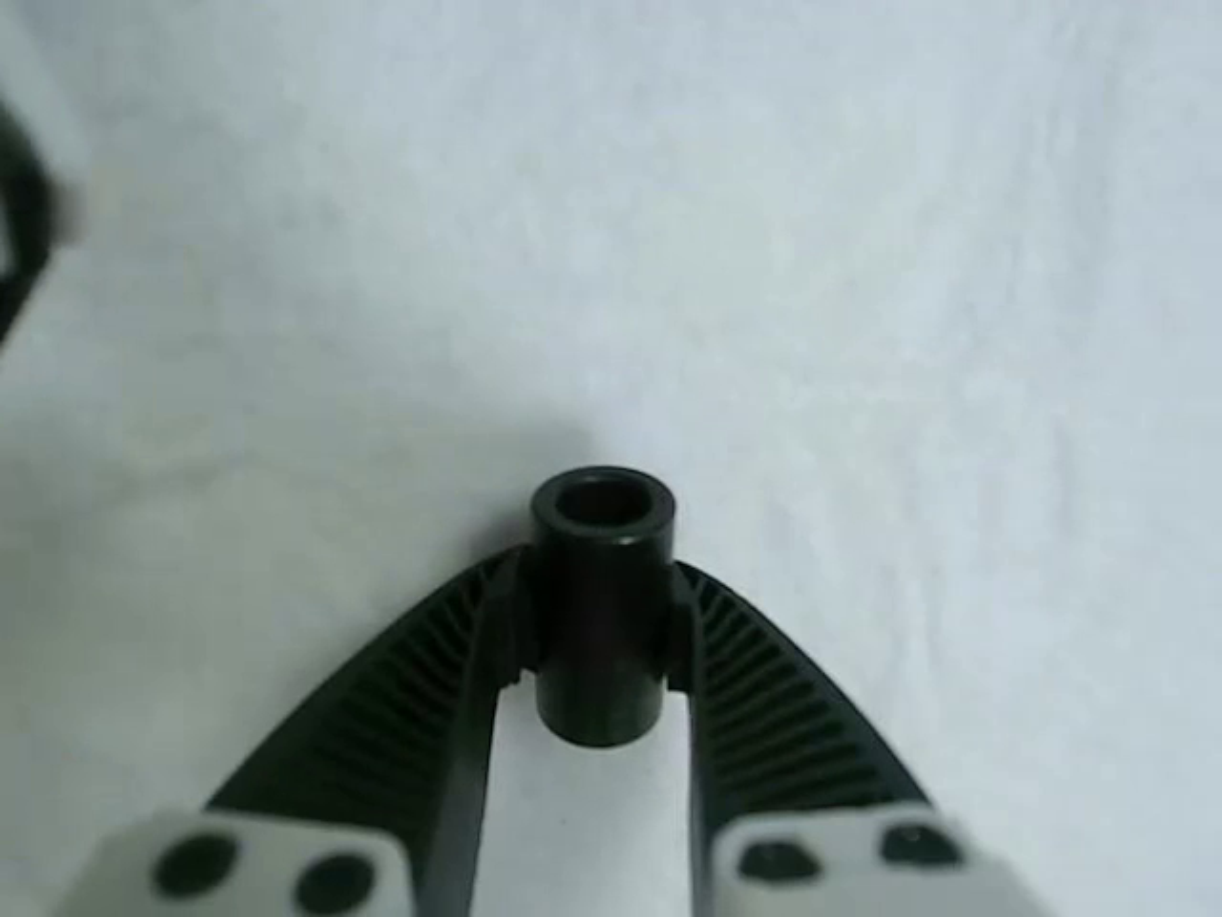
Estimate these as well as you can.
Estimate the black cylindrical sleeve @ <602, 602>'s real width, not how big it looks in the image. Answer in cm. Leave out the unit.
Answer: 1.8
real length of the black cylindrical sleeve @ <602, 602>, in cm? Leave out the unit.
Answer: 4.0
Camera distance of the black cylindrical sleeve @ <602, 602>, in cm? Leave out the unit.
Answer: 11.2
